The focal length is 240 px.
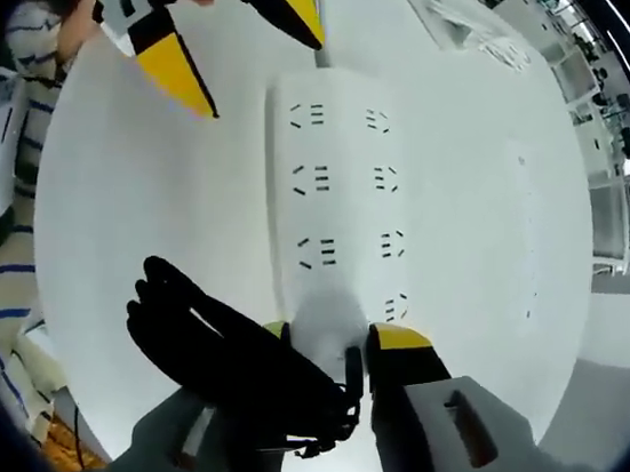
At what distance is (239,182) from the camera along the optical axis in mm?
171

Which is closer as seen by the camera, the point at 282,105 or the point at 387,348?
the point at 387,348

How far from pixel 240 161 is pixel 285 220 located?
0.06 metres

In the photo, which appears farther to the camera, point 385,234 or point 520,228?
point 520,228

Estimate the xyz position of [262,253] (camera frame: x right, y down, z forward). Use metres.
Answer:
(-0.038, 0.013, 0.175)

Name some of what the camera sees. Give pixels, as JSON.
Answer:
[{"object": "coiled black cable", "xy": [214, 359]}]

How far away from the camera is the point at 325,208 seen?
0.15 meters

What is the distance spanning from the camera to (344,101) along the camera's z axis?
0.15 meters

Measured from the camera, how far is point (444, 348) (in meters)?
0.21

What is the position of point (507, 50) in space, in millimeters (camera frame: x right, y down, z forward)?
(323, -315, 220)

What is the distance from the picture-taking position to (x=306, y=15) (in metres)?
0.09

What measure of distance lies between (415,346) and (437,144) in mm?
197

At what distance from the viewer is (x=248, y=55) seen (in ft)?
0.57

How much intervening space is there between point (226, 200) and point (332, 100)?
0.10 metres

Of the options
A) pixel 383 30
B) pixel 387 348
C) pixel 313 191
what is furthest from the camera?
pixel 383 30

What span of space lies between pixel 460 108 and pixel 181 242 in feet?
1.03

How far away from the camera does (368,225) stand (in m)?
0.15

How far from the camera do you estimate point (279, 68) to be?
182mm
